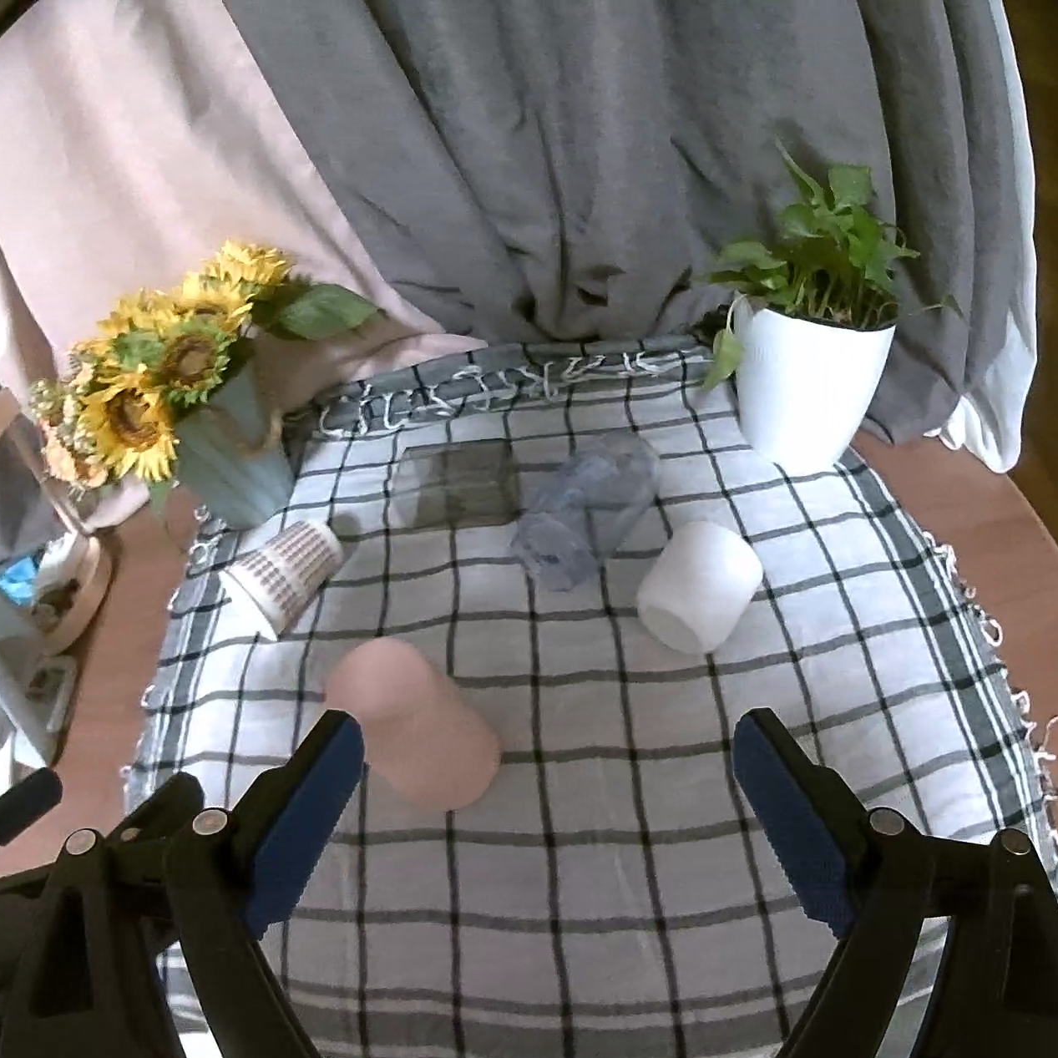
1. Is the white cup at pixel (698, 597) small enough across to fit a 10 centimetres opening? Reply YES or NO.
YES
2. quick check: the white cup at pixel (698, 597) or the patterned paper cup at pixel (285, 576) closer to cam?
the white cup
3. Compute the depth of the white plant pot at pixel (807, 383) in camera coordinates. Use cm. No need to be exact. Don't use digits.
thirty-four centimetres
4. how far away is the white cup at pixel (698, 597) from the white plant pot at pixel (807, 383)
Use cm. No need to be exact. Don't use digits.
twenty centimetres
